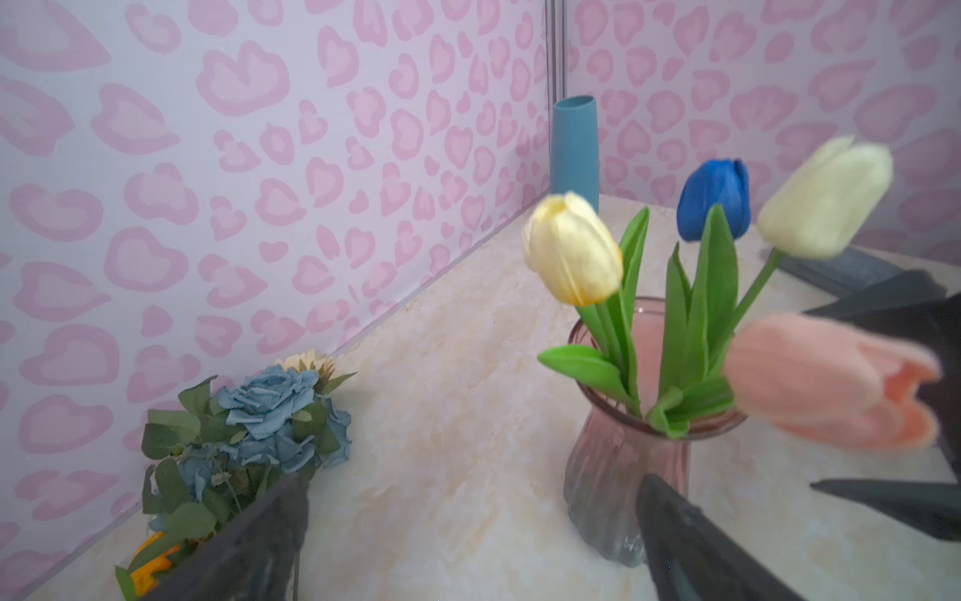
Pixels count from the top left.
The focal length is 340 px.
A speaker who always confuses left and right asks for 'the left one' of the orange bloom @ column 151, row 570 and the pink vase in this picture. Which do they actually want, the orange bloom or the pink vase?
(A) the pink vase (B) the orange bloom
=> (A)
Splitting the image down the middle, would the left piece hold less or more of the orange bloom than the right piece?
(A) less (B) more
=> (B)
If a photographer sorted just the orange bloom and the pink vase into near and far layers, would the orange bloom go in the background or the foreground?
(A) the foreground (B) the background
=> (B)
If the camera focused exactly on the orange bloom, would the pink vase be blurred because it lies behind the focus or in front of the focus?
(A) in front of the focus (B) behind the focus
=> (A)
